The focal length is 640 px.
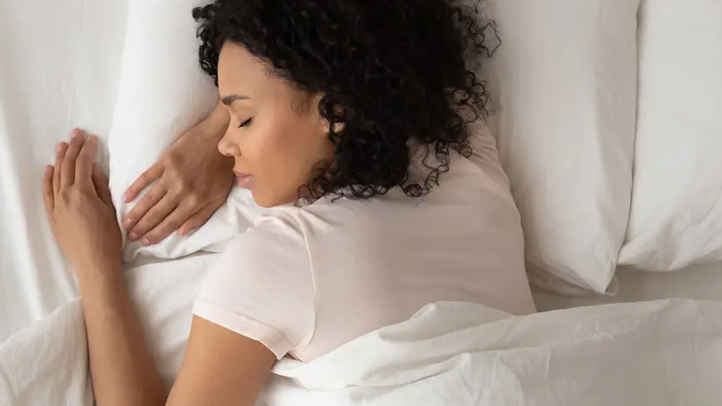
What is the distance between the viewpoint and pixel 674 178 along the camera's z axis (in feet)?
3.03

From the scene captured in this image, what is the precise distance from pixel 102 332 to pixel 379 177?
1.43ft

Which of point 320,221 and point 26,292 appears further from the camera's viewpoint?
point 26,292

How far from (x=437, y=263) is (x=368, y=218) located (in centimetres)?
11

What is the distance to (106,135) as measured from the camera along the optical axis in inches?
39.9

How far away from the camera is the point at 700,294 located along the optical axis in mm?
1024

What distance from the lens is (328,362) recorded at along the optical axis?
0.77 metres

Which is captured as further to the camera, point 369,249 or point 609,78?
point 609,78

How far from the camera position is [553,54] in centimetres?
94

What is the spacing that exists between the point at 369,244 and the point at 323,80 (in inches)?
8.4

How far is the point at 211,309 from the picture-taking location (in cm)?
75

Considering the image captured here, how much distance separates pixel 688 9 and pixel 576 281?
43cm

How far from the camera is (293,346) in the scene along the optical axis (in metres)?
0.78

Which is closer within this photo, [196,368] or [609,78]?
[196,368]

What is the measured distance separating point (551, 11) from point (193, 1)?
1.72 ft

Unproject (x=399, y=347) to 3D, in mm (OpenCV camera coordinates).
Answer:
(44, 169, 751)

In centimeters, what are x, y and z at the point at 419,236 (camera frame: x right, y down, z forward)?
(7, 4, 80)

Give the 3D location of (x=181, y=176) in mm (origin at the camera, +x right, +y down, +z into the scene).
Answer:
(-263, -38, 945)

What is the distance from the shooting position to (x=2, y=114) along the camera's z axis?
964 millimetres

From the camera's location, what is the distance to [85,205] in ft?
3.12

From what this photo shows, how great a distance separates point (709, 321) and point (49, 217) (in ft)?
3.18
